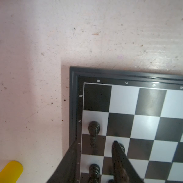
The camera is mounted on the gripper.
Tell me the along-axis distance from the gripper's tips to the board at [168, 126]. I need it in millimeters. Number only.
20
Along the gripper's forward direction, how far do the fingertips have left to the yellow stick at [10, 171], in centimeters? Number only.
2.0
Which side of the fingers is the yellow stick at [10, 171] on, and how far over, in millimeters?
116 to the left
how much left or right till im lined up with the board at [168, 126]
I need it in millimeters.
82 to the right
